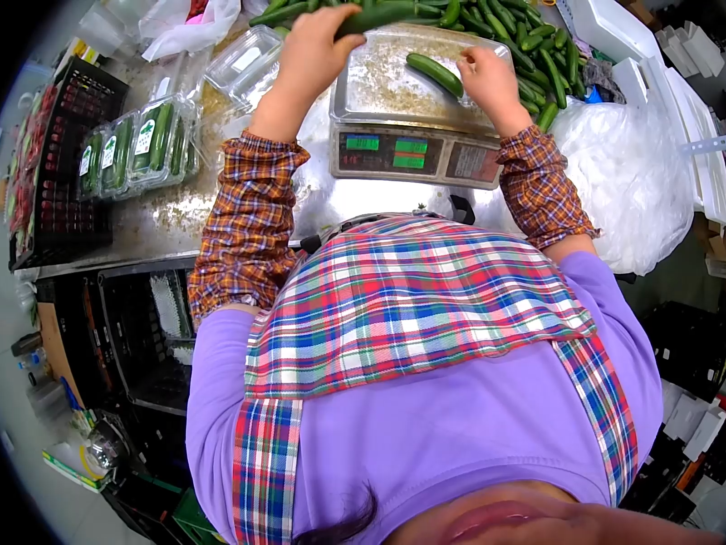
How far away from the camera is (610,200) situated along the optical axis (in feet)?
1.11

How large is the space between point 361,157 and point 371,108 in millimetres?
93

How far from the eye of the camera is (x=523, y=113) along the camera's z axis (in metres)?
0.28

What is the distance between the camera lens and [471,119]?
39.7cm

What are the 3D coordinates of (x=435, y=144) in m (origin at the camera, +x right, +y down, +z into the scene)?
(0.121, -0.222, 0.434)

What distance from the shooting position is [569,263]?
238 mm

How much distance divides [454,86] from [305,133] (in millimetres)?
294

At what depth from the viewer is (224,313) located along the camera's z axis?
230 millimetres

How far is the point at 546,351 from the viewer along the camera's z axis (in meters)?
0.15

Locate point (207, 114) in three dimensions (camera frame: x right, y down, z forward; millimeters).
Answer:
(-350, -342, 467)

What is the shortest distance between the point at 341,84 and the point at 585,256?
0.43 metres

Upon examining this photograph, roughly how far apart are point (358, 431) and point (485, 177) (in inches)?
19.30

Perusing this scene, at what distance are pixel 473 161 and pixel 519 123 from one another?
0.17 meters

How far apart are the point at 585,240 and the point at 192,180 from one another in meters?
0.70

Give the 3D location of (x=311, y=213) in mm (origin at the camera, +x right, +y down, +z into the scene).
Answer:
(-97, -111, 512)

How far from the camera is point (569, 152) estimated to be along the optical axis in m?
0.38

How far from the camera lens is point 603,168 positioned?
0.35 metres

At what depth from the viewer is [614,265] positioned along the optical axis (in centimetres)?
35.4
